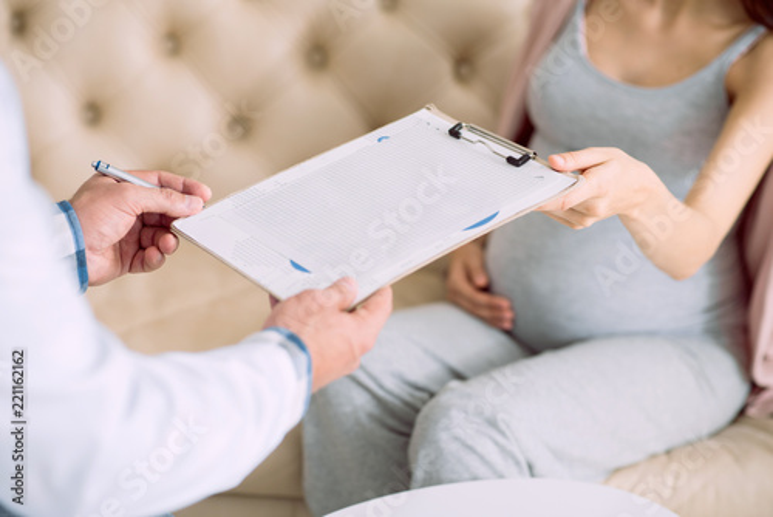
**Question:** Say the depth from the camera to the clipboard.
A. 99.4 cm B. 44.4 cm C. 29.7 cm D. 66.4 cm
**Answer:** A

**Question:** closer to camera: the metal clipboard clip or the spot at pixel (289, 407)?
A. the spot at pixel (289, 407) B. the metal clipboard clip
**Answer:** A

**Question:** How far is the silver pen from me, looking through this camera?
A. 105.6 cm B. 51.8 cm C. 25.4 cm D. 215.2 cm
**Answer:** A

